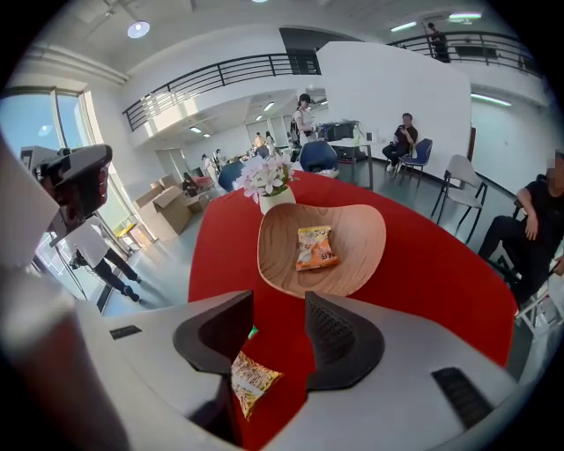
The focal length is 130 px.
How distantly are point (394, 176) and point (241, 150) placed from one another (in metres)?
5.08

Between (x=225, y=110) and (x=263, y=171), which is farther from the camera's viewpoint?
(x=225, y=110)

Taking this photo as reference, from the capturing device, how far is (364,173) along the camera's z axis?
2.37 m

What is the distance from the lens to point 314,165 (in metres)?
1.48

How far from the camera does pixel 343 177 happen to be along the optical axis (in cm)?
240.4

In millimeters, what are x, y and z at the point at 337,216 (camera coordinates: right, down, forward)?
(135, -25, 297)

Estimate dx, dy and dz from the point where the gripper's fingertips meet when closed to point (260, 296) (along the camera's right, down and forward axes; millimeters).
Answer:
(-31, 85, 140)

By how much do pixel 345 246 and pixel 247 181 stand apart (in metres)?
0.32

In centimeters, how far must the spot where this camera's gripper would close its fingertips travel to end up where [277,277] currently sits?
13.0

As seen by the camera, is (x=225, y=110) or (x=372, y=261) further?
(x=225, y=110)

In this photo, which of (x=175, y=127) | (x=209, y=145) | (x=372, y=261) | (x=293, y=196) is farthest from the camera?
(x=209, y=145)

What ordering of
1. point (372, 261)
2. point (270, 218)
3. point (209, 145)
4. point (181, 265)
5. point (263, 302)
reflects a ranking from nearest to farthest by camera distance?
point (372, 261), point (263, 302), point (270, 218), point (181, 265), point (209, 145)

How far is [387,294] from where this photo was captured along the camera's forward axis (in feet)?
0.61

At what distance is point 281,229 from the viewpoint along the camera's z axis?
321mm

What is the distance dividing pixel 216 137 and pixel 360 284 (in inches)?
236.65

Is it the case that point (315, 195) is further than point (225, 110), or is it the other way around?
point (225, 110)

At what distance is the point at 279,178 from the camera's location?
36.6 centimetres

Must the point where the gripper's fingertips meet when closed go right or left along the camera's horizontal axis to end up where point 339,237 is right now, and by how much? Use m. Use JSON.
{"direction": "right", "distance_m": 0.143}

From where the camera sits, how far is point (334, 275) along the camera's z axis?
22.8cm

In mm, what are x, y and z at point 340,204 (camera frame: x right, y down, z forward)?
(208, -76, 427)

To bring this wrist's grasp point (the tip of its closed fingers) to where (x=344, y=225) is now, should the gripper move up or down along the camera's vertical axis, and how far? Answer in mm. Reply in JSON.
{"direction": "up", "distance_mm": 58}

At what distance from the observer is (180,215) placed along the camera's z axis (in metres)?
2.29

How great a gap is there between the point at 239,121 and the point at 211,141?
4.281ft

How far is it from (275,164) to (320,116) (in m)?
7.67

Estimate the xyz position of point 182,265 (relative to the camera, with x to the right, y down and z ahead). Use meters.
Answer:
(-1.266, 0.506, 1.497)

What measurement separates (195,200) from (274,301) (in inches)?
128.77

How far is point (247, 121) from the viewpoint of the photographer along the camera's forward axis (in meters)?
4.28
